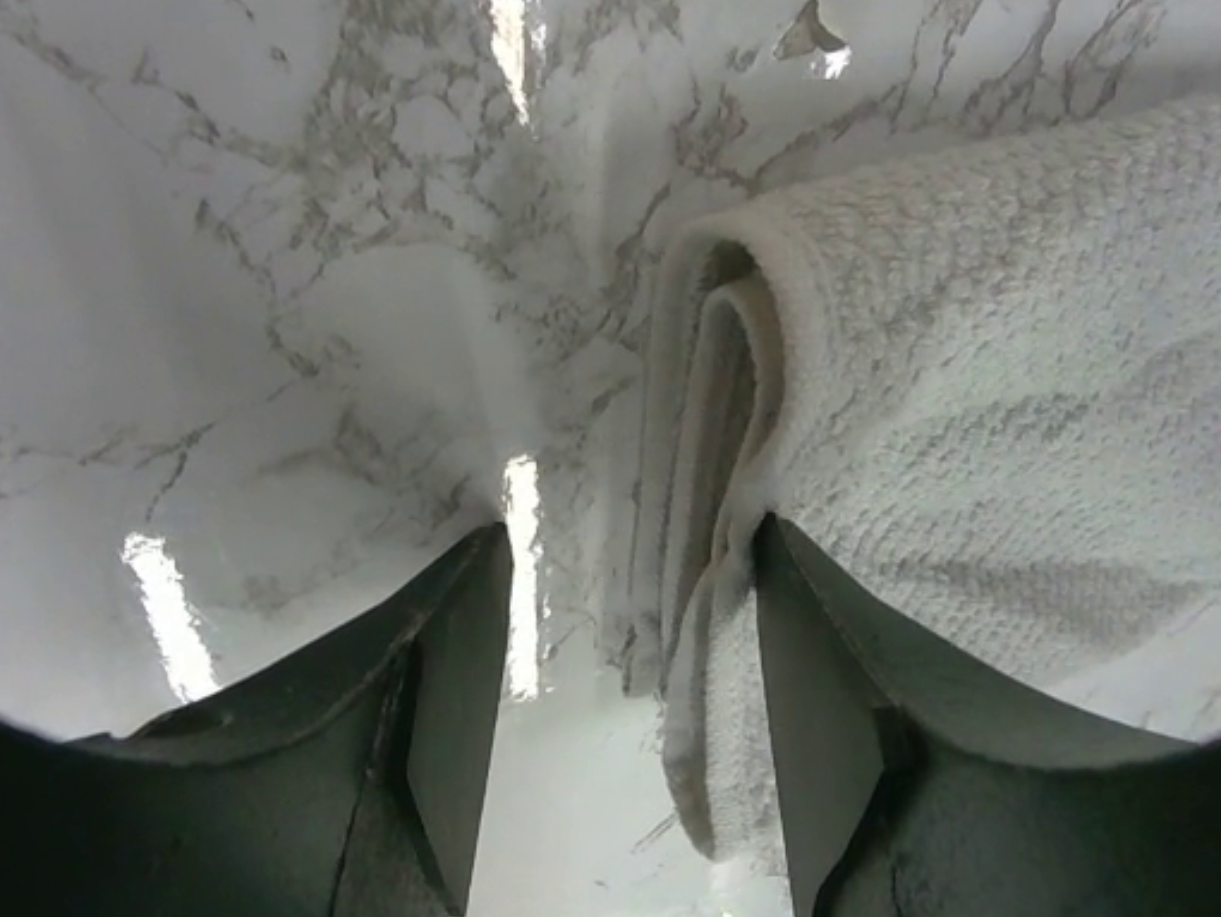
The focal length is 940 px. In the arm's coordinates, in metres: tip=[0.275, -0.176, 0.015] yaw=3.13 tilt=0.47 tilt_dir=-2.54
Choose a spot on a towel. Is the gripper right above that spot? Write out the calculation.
Towel: at (1057, 377)
Going straight down, the gripper lands at: (604, 509)
Gap right in the picture ~ 0.074 m
Gap up in the picture ~ 0.018 m
Picture right, in the arm's axes = (cos(yaw), sin(yaw)) = (cos(3.13), sin(3.13)) = (-1.000, 0.012)
Picture up, in the arm's axes = (-sin(yaw), cos(yaw)) = (-0.012, -1.000)
Move = gap right * picture right + gap up * picture up = 0.074 * (-1.000, 0.012) + 0.018 * (-0.012, -1.000) = (-0.074, -0.017) m
Target = tip + move = (0.275, -0.176) + (-0.074, -0.017) = (0.201, -0.193) m
Distance to move = sqrt((-0.074)**2 + (-0.017)**2) = 0.076 m
Lined up (within 0.02 m)? 0.076 >= 0.02, so no
